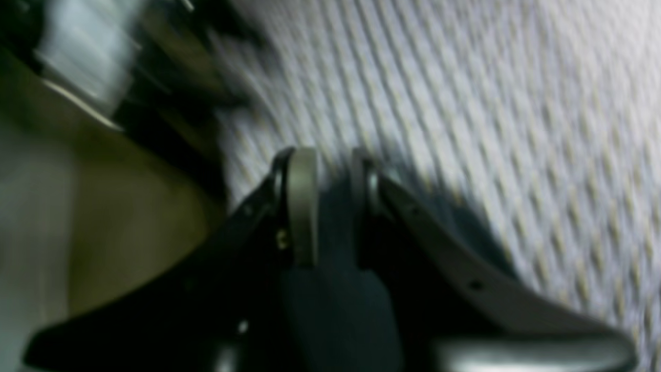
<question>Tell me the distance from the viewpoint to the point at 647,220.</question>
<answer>7.9 inches</answer>
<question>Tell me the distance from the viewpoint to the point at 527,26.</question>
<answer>10.0 inches</answer>
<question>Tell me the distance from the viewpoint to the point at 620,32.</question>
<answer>9.4 inches</answer>
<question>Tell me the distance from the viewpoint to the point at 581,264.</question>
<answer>7.9 inches</answer>
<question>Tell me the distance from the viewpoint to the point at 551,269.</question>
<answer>8.0 inches</answer>
